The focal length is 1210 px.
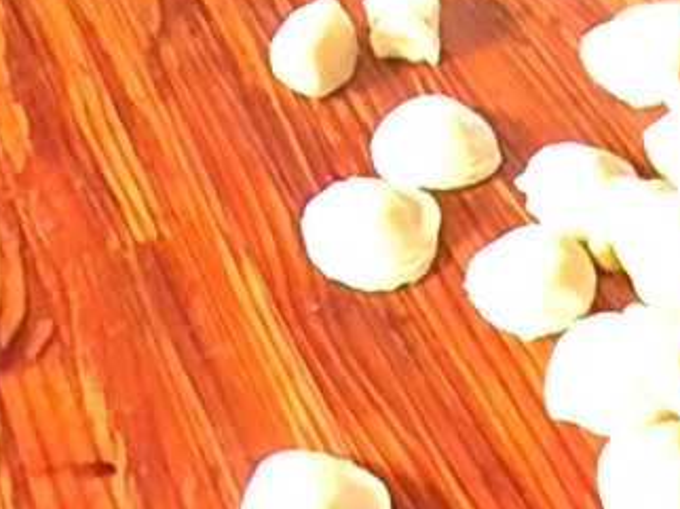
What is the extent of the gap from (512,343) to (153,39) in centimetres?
39.3

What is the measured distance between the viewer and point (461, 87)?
93.4cm

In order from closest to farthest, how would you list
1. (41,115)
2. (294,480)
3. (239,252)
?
(294,480), (239,252), (41,115)

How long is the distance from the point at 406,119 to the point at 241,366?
233 mm

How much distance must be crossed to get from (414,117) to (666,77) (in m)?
0.198

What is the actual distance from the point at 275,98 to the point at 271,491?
0.341 metres

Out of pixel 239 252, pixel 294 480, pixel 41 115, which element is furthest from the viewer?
pixel 41 115

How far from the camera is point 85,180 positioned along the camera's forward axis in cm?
84.5

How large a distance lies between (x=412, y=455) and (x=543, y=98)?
336 mm

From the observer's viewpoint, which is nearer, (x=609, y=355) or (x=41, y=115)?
(x=609, y=355)

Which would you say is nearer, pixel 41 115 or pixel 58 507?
pixel 58 507

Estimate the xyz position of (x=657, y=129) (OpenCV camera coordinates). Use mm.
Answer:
(235, -92, 879)

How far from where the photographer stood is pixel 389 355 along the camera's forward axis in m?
0.755

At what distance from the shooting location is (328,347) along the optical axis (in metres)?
0.757

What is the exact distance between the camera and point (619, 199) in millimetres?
802

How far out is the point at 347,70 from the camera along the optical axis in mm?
931

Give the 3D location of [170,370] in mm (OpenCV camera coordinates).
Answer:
(-102, 70, 750)

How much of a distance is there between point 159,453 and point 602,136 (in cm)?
40.3

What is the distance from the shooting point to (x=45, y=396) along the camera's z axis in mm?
732

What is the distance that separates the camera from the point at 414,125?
0.863 meters

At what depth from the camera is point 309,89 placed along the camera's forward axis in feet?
3.008

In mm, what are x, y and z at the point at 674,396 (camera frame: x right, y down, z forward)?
(196, 83, 702)

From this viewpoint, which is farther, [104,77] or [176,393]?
[104,77]
